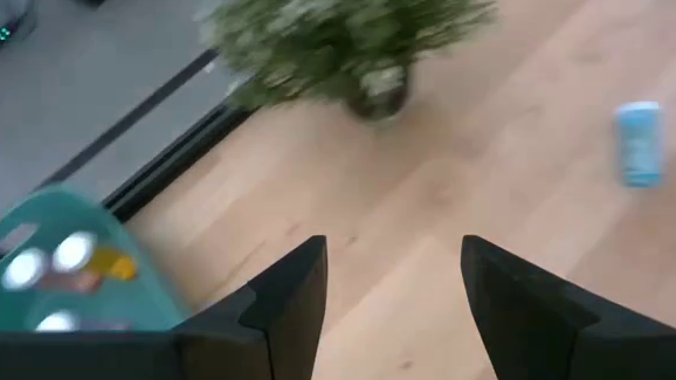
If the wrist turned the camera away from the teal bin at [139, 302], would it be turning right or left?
Right.

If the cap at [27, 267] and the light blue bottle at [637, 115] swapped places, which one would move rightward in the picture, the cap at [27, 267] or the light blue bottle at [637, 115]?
The cap.

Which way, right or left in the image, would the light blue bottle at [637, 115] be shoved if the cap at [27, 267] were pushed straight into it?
Right.

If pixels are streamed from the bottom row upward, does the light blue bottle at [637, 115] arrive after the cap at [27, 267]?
Yes.

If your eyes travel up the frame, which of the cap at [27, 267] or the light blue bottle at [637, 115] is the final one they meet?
The light blue bottle.

